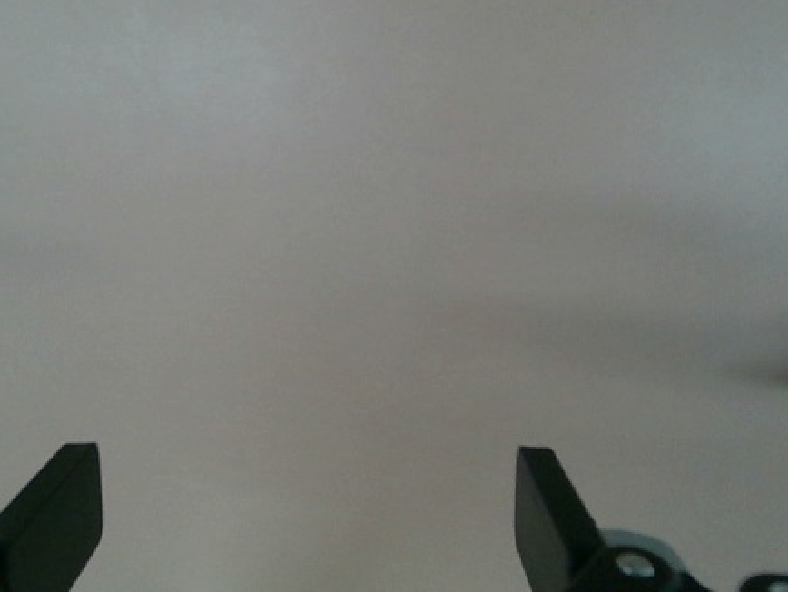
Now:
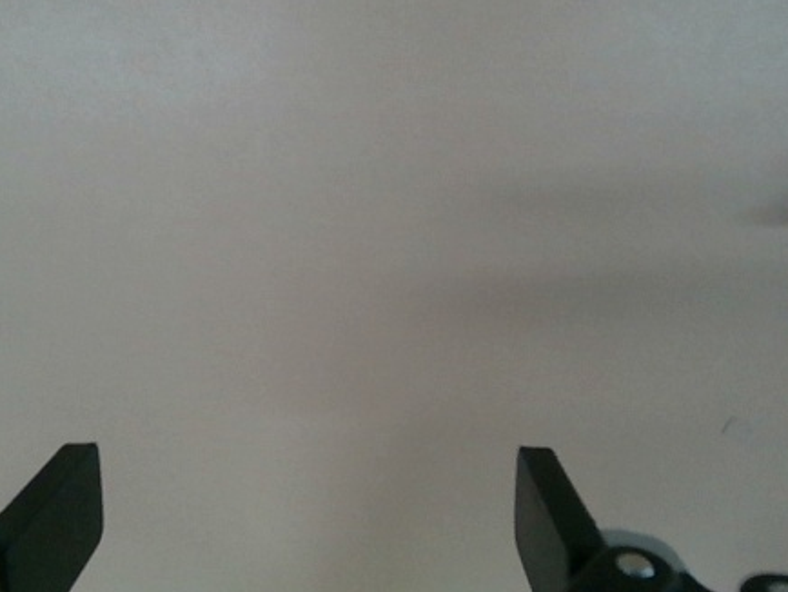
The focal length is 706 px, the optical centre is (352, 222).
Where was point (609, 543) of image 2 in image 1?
on the gripper
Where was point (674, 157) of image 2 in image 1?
[660, 298]
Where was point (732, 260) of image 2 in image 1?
[710, 412]
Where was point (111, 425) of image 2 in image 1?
hidden
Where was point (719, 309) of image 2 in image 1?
[691, 460]
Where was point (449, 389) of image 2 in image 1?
[402, 494]
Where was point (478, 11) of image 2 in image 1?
[476, 127]
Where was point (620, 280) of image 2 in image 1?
[589, 414]
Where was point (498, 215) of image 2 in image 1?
[472, 330]
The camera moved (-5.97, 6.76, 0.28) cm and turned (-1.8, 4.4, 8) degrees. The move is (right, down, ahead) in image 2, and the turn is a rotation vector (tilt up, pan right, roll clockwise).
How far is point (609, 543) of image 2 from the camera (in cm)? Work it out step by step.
Match in image 1: it moves with the camera, so can't triangulate
Estimated depth: about 11.5 cm
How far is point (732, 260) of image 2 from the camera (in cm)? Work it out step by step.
Match in image 1: (710, 412)
Lens distortion: small
With the camera's turn undone = (710, 412) rotated by (1.8, -4.4, -8) degrees = (662, 337)
Parallax in y = 337 - 260 = 77 px
Pixels from centre = 337 - 222 = 115 px
Depth = (focal length * move down - pixels from centre * move ahead) / parallax = (706 * 6.76 - 115 * 0.28) / 77 = (4772.56 - 32.2) / 77 = 4740.36 / 77 = 61.6 cm
